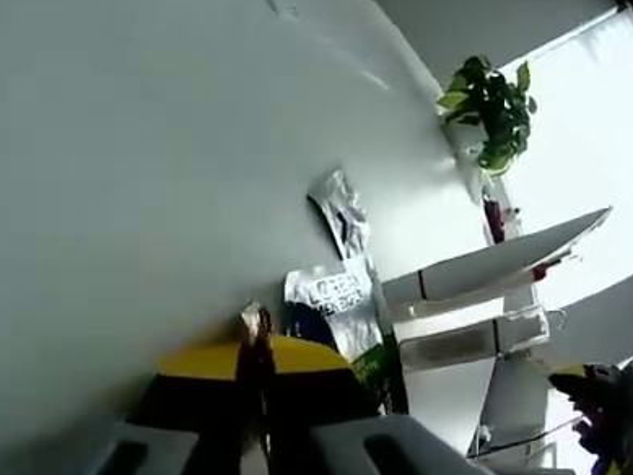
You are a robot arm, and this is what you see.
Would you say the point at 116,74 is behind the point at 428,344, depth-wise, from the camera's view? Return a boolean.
false
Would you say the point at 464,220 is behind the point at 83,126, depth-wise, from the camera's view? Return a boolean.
true
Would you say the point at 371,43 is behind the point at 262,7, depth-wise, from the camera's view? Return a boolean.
true
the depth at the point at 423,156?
about 56.5 cm
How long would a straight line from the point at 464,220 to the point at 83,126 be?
about 78.4 cm
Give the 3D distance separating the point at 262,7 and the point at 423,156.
about 39.3 cm
